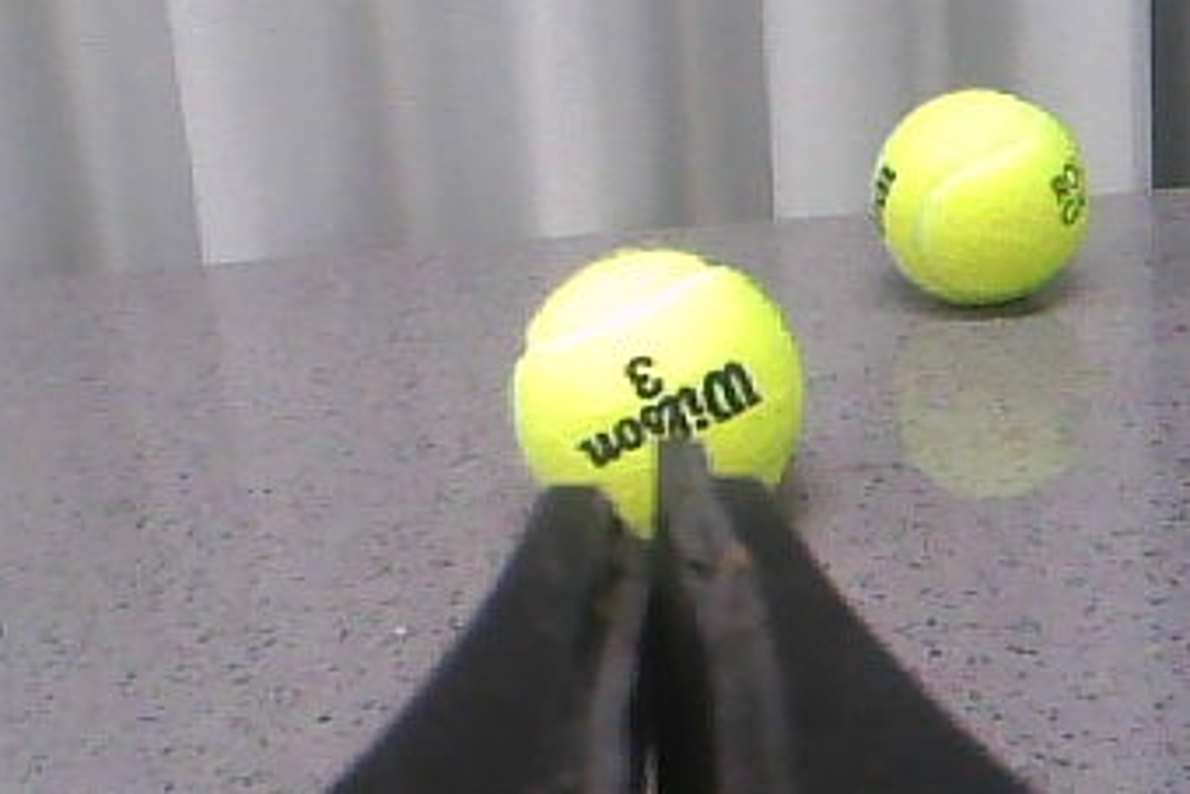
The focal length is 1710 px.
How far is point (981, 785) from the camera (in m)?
0.08
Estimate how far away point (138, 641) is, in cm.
37.7
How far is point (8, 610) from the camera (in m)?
0.40
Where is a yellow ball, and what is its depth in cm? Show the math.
Position in the image: (978, 176)
Opposite edges: (876, 195), (1086, 195)
Apparent span = 1086 − 876 = 210 px
True span ≈ 6.4 cm
Depth = focal length × true span / apparent span = 1710 × 6.4 / 210 = 52.1 cm
